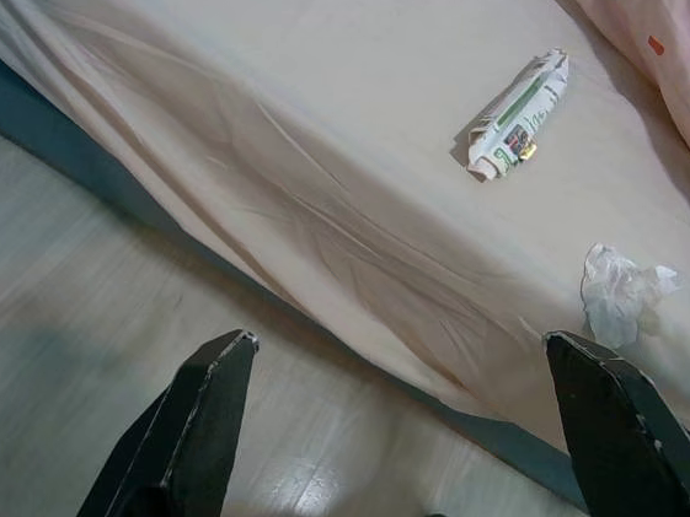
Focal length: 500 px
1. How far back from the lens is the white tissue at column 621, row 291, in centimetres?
35.5 cm
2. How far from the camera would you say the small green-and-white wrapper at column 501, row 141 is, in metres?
0.380 m
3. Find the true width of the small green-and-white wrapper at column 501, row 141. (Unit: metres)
0.039 m
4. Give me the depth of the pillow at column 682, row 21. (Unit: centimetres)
39.0 cm
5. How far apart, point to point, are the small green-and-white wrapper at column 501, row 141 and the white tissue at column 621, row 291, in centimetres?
14.0 cm
